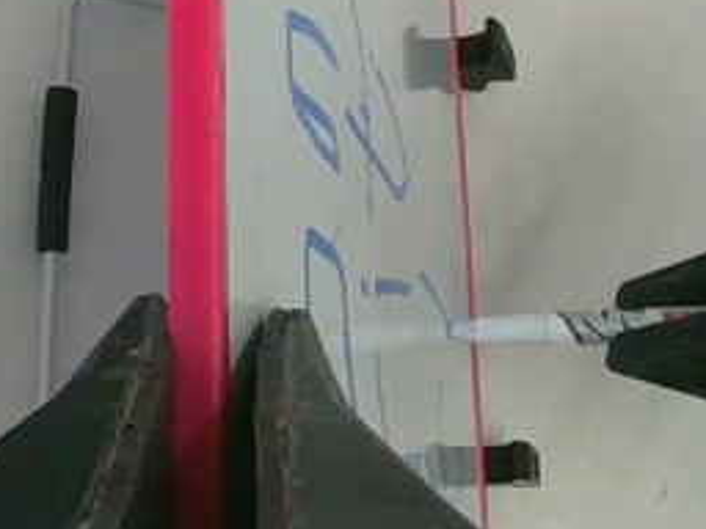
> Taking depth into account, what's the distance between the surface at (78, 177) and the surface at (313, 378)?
27.7 cm
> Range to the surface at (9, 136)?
36.7 cm
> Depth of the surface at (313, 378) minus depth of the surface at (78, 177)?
-26.1 cm
